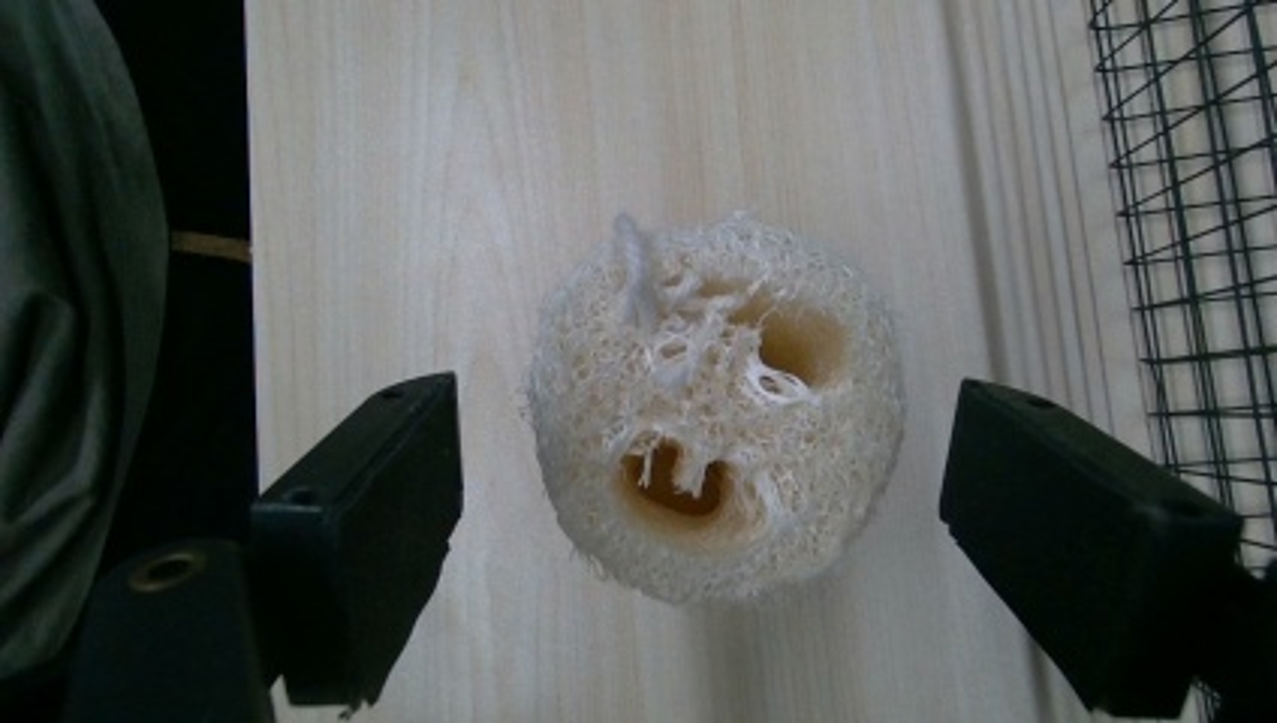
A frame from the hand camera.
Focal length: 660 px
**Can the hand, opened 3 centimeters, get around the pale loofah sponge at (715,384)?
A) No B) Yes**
A

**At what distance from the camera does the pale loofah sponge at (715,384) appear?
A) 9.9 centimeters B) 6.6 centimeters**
A

